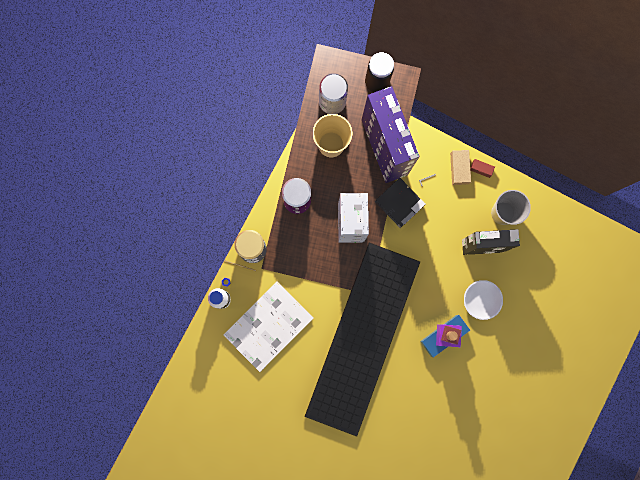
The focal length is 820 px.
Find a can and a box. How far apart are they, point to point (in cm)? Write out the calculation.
Can: pixel (333, 93), depth ≈ 186.1 cm
Box: pixel (389, 134), depth ≈ 175.8 cm
Difference in the image plane ≈ 16.0 cm
Depth difference = 186.1 - 175.8 = 10.3 cm
Straight-line distance = √(difference in the image plane² + depth difference²) = √(16.0² + 10.3²) = 19.0 cm
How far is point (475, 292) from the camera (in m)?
1.938
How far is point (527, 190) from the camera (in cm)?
197.0
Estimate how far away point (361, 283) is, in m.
1.921
